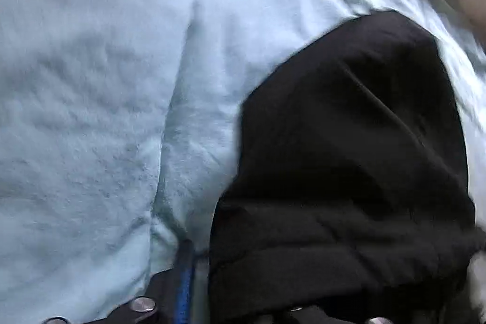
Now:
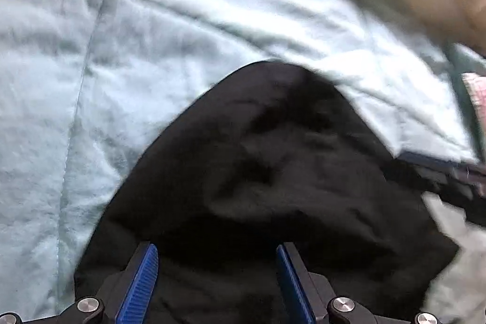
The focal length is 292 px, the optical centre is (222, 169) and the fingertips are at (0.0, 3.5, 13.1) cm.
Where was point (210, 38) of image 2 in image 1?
out of view
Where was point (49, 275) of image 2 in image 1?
[152, 182]
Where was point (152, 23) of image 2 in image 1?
out of view
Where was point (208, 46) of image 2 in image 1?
out of view
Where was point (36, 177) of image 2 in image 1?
[153, 63]
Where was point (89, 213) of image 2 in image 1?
[204, 118]
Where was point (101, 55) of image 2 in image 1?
out of view
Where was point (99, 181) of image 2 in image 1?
[216, 86]
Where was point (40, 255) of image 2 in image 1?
[146, 154]
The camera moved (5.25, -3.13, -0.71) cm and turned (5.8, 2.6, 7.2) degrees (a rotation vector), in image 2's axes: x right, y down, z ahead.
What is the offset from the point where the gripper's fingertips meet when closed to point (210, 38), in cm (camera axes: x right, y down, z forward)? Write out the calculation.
In image 1: out of view, so can't triangulate
Depth by eye ≈ 21.5 cm
Right of the camera ≈ -1.0 cm
Down from the camera ≈ -10.5 cm
Offset = (right, down, depth) − fingertips = (-1.0, -10.5, 21.5) − (0.0, 3.5, 13.1) = (-1.0, -14.0, 8.4) cm
Would the fingertips close on that exact spot? no
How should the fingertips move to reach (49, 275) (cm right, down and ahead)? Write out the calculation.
In image 1: (152, 182)
Lens distortion: too large to triangulate
Depth by eye ≈ 11.1 cm
Right of the camera ≈ -8.0 cm
Down from the camera ≈ 4.9 cm
Offset = (right, down, depth) − fingertips = (-8.0, 4.9, 11.1) − (0.0, 3.5, 13.1) = (-8.0, 1.4, -2.0) cm
Would the fingertips close on that exact spot? no
